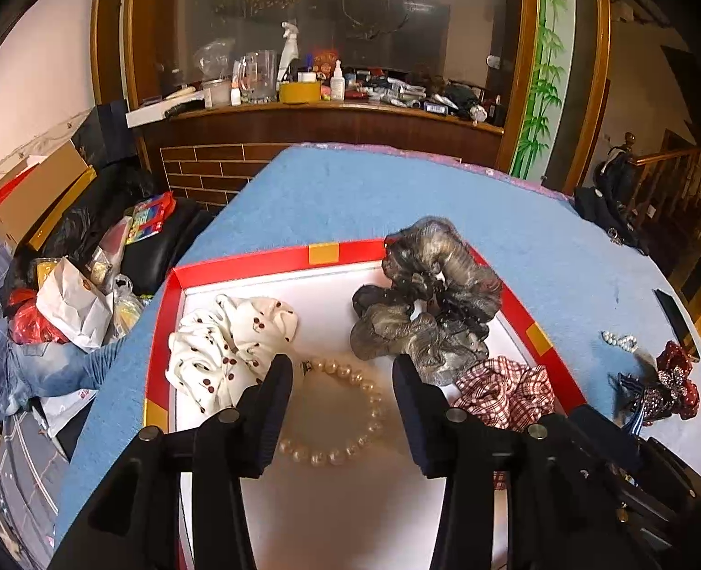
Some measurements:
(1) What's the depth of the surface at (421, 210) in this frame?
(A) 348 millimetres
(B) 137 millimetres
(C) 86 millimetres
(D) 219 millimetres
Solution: A
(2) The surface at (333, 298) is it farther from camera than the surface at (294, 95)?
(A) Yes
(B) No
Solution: B
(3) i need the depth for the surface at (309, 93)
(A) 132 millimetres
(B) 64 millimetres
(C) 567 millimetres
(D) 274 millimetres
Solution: C
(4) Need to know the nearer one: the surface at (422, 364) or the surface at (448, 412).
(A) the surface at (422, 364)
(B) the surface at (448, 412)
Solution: B
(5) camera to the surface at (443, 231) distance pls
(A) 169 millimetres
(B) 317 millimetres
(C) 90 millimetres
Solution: A
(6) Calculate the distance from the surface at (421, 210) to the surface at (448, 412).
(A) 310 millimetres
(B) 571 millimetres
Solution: A
